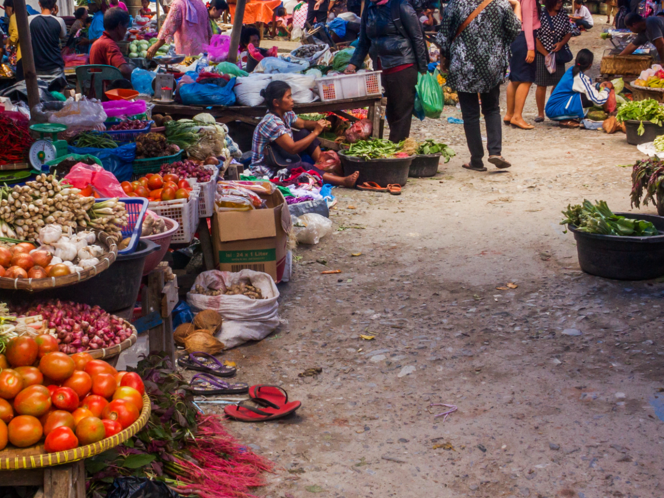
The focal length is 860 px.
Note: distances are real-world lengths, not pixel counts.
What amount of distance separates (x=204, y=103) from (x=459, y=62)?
291 centimetres

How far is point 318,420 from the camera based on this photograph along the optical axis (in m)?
4.73

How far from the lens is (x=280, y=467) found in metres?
4.20

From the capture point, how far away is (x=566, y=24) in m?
13.0

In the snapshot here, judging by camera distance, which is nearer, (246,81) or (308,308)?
(308,308)

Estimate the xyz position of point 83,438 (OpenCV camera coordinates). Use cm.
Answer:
(-79, 60, 266)

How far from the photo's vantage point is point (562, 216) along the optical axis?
342 inches

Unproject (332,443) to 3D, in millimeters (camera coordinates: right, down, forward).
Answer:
(1, 1009, 4466)

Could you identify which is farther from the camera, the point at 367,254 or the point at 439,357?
the point at 367,254

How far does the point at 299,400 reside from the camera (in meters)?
4.94

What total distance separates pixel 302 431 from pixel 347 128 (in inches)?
259

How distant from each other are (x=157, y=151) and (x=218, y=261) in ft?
3.07

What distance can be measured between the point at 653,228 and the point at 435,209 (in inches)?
108

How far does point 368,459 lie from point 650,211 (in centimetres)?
544

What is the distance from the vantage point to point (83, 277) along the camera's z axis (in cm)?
366

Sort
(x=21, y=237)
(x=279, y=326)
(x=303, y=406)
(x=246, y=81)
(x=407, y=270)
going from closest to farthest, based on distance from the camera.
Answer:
(x=21, y=237)
(x=303, y=406)
(x=279, y=326)
(x=407, y=270)
(x=246, y=81)

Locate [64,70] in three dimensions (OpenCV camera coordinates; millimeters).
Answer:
(-4366, -2920, 13864)

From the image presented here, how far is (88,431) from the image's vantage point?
8.72 ft

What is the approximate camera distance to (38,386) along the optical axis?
2.76 m

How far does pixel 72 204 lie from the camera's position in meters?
4.19

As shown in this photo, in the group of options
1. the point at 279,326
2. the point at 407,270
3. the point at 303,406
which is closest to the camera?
the point at 303,406

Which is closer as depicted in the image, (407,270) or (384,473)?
(384,473)

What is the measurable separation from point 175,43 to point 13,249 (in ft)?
33.7
